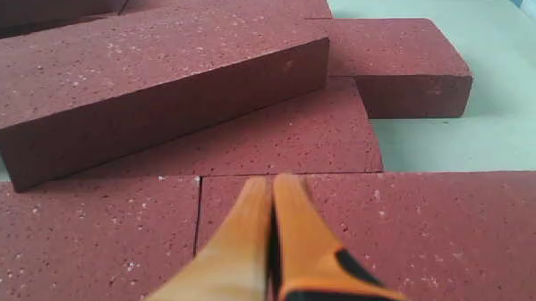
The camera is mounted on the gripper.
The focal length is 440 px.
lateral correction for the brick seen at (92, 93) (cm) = left: 11.4
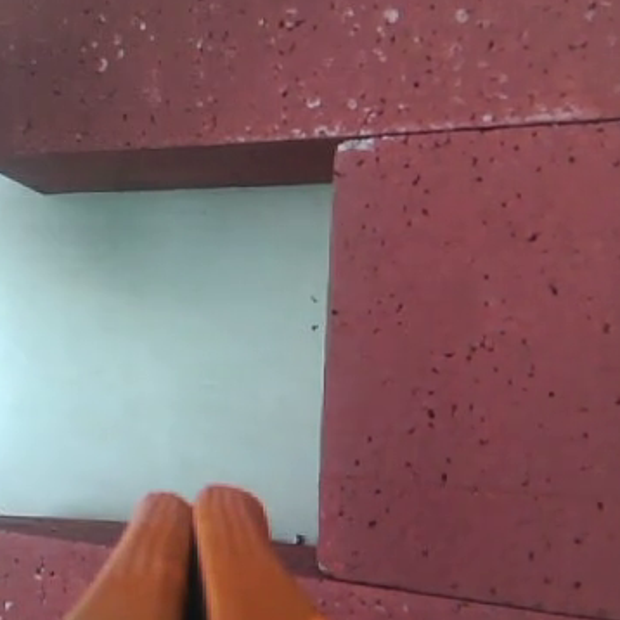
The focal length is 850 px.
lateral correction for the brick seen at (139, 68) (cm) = left: 1.7
